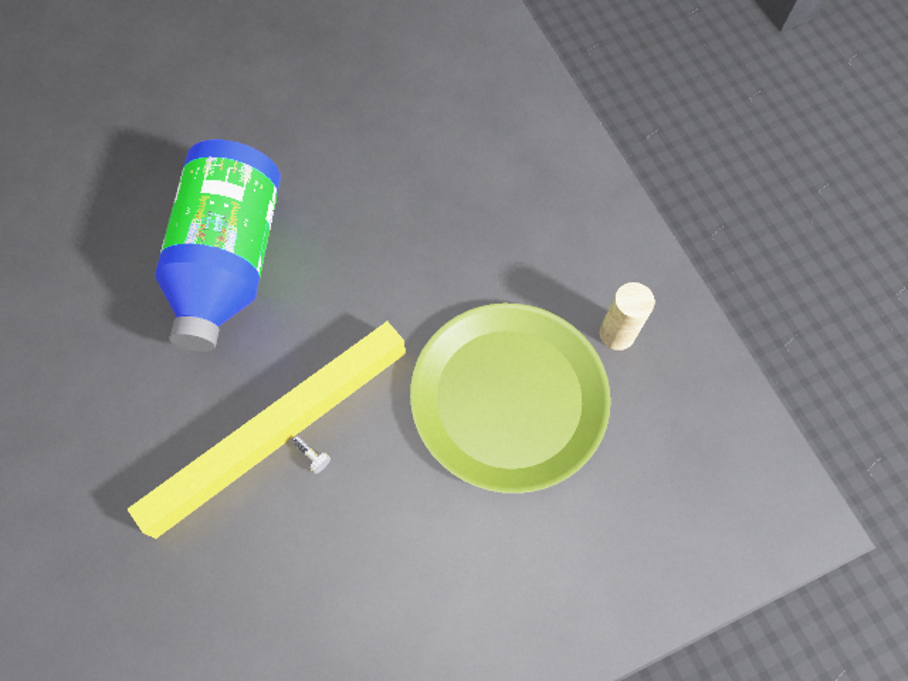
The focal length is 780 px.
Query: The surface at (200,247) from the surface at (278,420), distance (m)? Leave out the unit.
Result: 0.13
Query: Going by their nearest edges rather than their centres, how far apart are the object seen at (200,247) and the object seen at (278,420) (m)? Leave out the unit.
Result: 0.06
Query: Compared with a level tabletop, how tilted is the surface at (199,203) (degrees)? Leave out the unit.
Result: 9
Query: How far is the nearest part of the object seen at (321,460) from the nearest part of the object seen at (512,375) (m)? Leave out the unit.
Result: 0.06
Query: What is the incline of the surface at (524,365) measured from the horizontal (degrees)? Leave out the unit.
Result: 0
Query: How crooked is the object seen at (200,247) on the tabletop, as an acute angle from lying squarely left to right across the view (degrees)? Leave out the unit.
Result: 85
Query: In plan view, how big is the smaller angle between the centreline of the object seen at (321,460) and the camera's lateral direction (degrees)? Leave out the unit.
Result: 42
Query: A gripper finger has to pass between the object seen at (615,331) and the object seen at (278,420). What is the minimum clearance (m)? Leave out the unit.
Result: 0.14
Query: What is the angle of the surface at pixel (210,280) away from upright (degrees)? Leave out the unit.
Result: 46
